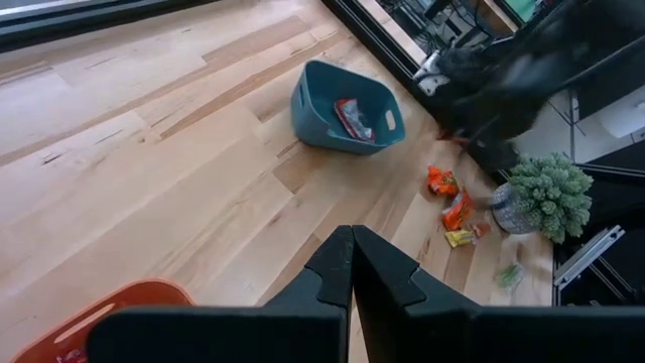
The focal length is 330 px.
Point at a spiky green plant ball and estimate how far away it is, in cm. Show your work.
Position in the image: (549, 182)
Endpoints: (530, 220), (575, 166)
Apparent span = √((575 − 530)² + (220 − 166)²) = 70 px
Actual span ≈ 11.1 cm
Distance from the camera = focal length × actual span ÷ apparent span = 330 × 11.1 ÷ 70 = 52.3 cm
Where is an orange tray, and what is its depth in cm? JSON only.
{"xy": [58, 347], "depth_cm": 20.0}
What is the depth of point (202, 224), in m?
0.313
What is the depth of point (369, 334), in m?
0.082
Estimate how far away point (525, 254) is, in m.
0.585
